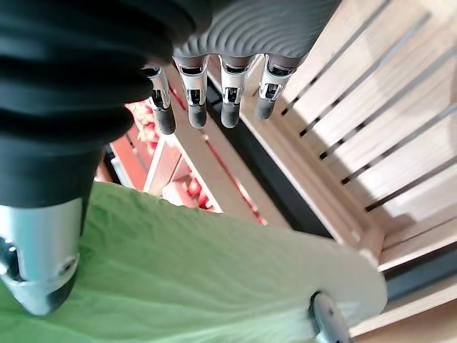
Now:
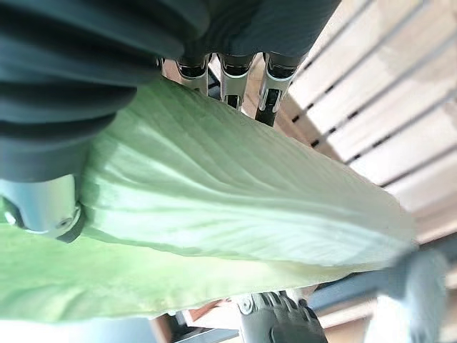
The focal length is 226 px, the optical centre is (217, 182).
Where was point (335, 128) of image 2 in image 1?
[343, 140]
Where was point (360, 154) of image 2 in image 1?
[368, 165]
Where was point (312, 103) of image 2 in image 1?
[318, 117]
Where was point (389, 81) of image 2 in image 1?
[393, 94]
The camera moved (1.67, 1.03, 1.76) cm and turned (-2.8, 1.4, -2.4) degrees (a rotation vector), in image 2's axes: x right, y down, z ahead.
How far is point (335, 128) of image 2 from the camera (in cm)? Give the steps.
In image 1: (343, 140)
Lens distortion: small
With the camera's turn undone = (343, 140) rotated by (2.8, -1.4, 2.4) degrees = (339, 134)
Parallax in y = 134 − 128 = 6 px, too small to triangulate
Depth by eye ≈ 53.6 cm
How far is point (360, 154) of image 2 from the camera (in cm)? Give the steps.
In image 1: (368, 165)
Lens distortion: small
With the camera's turn undone = (368, 165) rotated by (2.8, -1.4, 2.4) degrees = (362, 160)
Parallax in y = 160 − 154 = 6 px, too small to triangulate
Depth by eye ≈ 51.3 cm
